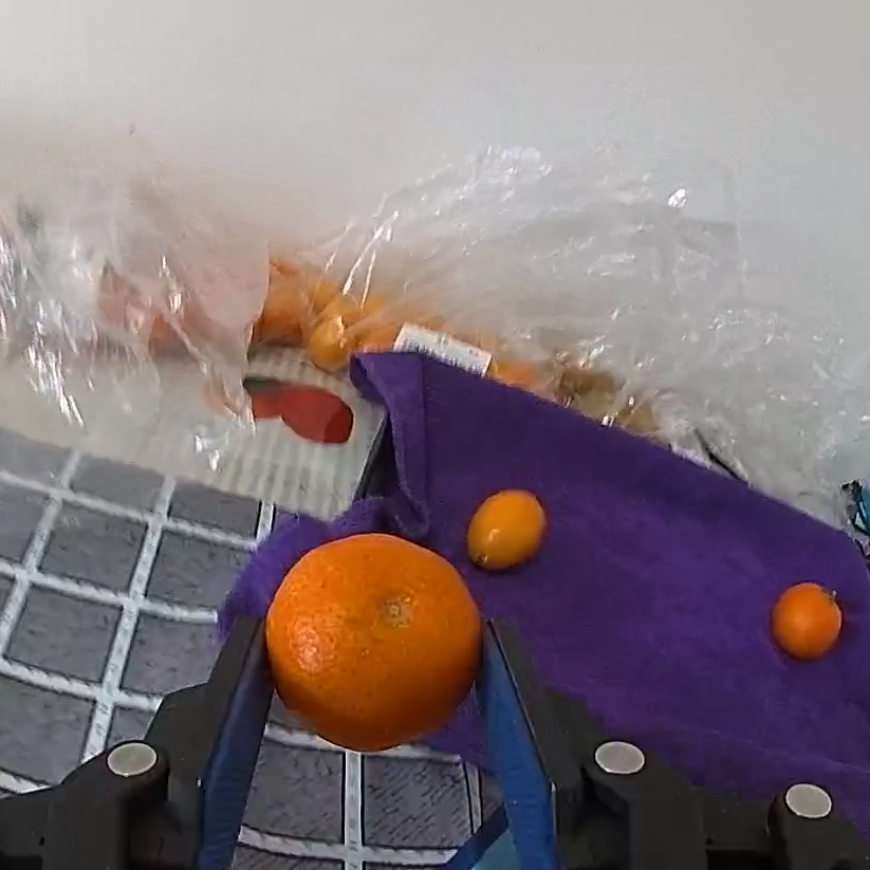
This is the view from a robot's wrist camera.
the oval fruit width (inches) ... 1.3
the purple towel depth (inches) ... 12.5
the round orange depth (from camera) (inches) ... 11.2
